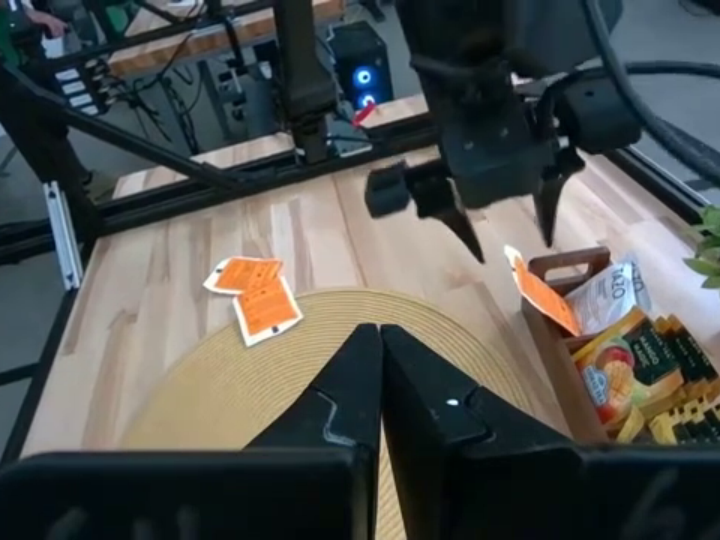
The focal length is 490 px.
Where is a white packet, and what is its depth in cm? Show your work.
Position in the image: (602, 300)
Endpoints: (575, 314), (642, 281)
Span in the image = √((642 − 575)² + (314 − 281)²) = 75 px
Physical span ≈ 5.8 cm
Distance = focal length × physical span ÷ span in the image = 490 × 5.8 ÷ 75 = 37.9 cm
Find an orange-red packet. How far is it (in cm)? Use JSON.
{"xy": [242, 272], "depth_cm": 60.9}
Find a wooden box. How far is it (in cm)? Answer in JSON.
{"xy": [558, 344], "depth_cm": 38.7}
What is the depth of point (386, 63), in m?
2.24
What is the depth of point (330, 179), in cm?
73.9
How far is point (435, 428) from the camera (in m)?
0.07
